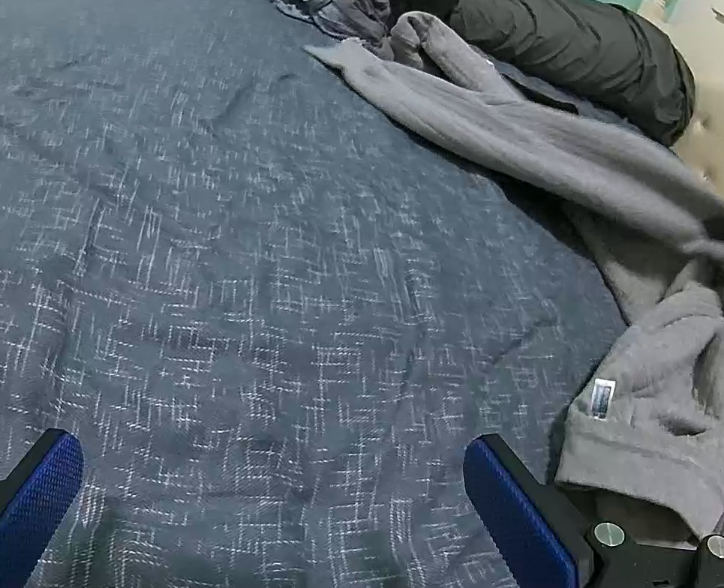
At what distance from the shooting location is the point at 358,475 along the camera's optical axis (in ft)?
0.625

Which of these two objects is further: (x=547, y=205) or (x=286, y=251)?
(x=547, y=205)

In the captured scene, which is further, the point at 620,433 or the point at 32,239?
the point at 620,433

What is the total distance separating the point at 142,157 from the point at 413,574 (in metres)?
0.267

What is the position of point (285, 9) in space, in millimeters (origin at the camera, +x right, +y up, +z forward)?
(-89, 393, 541)

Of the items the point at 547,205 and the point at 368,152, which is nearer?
the point at 368,152

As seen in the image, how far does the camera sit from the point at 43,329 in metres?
0.160

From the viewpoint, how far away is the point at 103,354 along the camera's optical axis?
16.9 centimetres

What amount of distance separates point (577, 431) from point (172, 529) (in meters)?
0.215

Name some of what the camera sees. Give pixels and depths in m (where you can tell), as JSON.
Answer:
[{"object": "small label", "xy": [604, 399], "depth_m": 0.245}, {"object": "grey garment", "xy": [668, 385]}]

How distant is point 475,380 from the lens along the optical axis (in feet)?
0.822

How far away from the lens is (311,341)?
22.1cm

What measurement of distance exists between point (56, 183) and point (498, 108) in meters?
0.388

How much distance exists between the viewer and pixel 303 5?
54.1cm

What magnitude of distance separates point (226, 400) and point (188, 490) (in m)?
0.043

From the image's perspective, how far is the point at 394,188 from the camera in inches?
13.08

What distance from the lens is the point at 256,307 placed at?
0.219 m

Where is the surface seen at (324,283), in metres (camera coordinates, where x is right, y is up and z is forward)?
(-0.020, 0.006, 0.246)
